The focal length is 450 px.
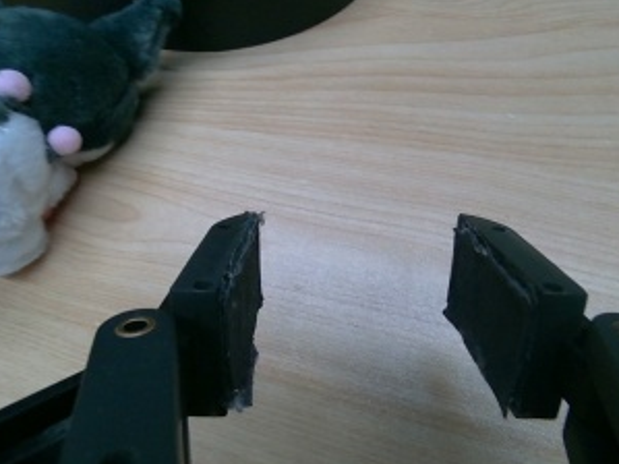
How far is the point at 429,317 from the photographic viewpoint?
0.416ft

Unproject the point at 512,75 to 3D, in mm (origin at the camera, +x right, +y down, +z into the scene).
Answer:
(81, -62, 177)

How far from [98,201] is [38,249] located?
0.03 metres

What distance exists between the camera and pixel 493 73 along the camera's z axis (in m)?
0.18

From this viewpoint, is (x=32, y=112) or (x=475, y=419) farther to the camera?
(x=32, y=112)

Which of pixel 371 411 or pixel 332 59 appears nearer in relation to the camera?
pixel 371 411

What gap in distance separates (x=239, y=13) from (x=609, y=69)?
15.4 centimetres

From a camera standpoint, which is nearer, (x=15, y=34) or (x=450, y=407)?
(x=450, y=407)

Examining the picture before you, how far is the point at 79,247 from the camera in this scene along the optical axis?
0.524 feet

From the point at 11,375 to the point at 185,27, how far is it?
0.16m

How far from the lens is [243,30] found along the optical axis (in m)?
0.21

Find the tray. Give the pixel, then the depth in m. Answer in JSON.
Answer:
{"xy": [224, 13], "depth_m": 0.198}

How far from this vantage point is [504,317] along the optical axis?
0.257 feet

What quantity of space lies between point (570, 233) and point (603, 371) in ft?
0.28

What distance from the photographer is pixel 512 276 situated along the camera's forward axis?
7.7 centimetres

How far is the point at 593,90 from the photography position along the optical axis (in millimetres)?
167

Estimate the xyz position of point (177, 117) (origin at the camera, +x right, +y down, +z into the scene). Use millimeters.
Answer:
(-56, -49, 192)

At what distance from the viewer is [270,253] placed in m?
0.15

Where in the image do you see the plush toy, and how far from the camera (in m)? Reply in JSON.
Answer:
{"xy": [9, 141], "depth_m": 0.137}
